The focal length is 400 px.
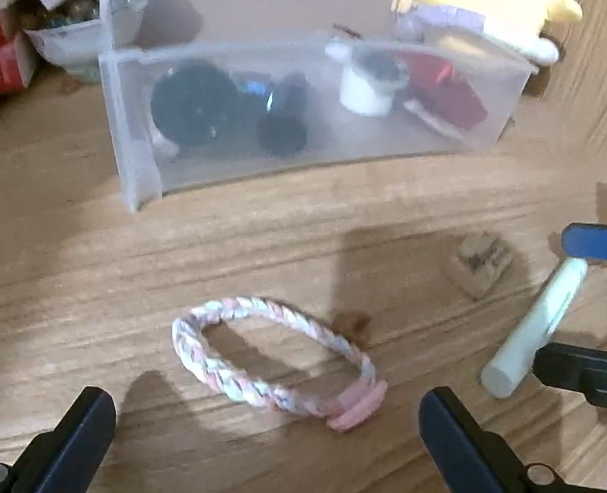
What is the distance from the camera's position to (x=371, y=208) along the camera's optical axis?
0.199 metres

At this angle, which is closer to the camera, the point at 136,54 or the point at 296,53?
the point at 136,54

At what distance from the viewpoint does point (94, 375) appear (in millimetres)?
119

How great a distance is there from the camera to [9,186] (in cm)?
17.6

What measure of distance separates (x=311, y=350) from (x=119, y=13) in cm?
25.8

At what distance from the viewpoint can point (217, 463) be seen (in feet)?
0.352

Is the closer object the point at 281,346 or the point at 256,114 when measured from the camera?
the point at 281,346

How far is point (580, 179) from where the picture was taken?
0.278 m

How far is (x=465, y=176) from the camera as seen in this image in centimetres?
23.6

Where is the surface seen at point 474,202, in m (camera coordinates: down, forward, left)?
(-0.027, 0.219, -0.101)

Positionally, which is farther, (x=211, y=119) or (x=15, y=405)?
(x=211, y=119)

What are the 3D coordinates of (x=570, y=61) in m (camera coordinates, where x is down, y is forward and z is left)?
(-0.211, 0.334, -0.301)

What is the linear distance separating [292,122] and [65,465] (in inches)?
6.48

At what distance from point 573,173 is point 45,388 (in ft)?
1.260

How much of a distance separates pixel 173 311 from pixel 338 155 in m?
0.123

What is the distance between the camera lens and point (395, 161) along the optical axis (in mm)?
232

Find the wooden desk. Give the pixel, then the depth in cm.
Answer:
[8, 278], 13.8 cm

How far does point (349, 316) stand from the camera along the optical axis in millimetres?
153
